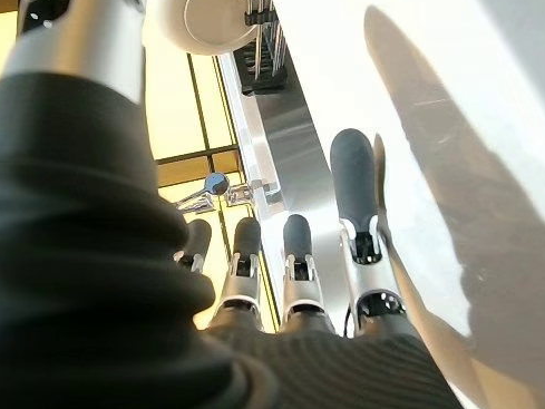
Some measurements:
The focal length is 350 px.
[request] Determine whether the spot at (291, 235) is located at a distance greater than 20 inches from the camera. True or false?
[reply] false
[request] Depth of the spot at (234, 90) minus depth of the spot at (365, 171)?
[reply] 21 inches
[request] What's the depth to the spot at (275, 225)?
[reply] 22 inches
[request] Depth estimate for the spot at (356, 205), please.
[reply] 5 inches
[request] From the camera, how far is the spot at (244, 37)?
[reply] 19 inches
[request] Say the depth of the spot at (183, 55).
[reply] 31 inches
